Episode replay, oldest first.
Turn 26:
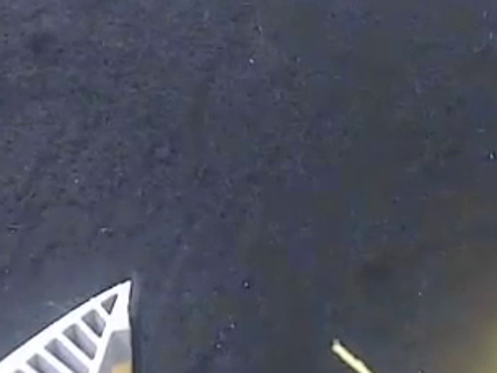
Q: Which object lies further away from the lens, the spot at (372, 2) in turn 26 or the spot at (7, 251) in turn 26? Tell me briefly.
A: Looks like the spot at (372, 2) in turn 26.
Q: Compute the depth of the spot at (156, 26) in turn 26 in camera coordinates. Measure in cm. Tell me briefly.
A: It's about 23.7 cm away.
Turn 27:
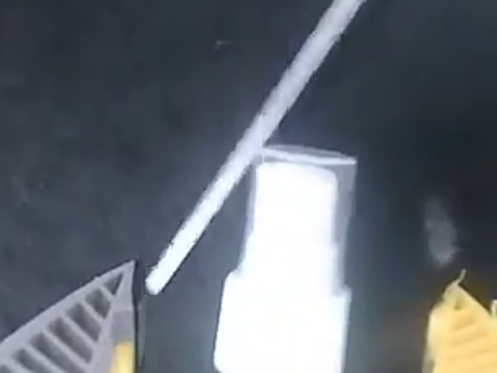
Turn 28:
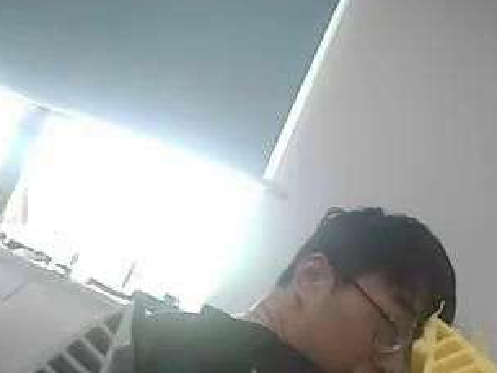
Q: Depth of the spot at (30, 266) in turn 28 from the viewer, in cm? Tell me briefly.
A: Approximately 200.4 cm.
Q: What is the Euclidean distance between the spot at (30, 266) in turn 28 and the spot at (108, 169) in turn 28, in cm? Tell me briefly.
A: My estimate is 33.7 cm.
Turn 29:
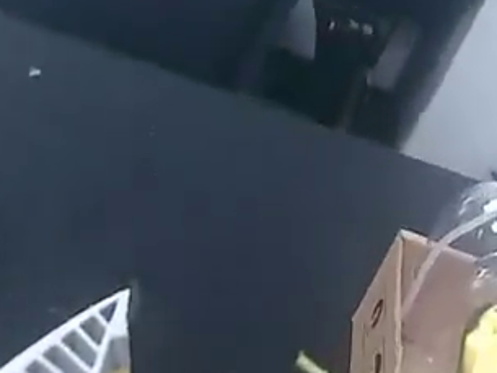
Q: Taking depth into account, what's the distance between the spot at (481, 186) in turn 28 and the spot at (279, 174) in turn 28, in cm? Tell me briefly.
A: Looks like 45.7 cm.
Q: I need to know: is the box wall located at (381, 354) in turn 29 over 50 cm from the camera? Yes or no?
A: no
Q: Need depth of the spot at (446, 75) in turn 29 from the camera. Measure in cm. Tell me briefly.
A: Maybe 194.9 cm.
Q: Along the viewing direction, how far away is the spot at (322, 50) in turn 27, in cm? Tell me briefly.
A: About 14.3 cm from the camera.
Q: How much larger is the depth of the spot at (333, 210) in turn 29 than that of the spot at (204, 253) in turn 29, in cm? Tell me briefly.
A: Estimated 6.6 cm.
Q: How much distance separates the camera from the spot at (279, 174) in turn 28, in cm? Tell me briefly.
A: It's 177.6 cm away.
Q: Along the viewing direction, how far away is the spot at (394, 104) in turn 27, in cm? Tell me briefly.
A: Approximately 14.4 cm.
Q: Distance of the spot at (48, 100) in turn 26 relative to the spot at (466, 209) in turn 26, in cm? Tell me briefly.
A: 12.9 cm
